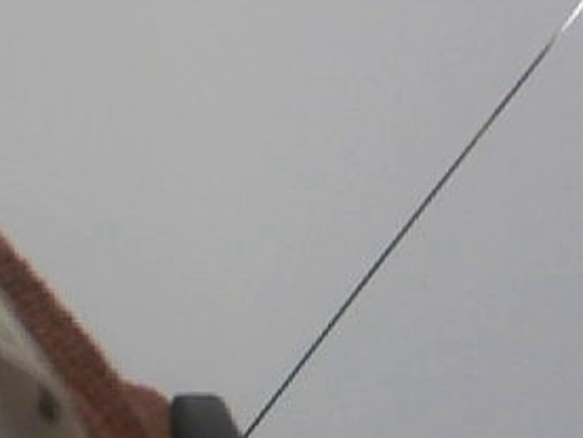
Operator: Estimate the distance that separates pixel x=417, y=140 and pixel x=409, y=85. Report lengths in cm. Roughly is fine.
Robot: 4
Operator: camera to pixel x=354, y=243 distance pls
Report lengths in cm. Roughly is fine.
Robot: 71
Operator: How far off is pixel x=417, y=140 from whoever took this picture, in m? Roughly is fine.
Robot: 0.71
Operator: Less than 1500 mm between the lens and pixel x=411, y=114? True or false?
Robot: True
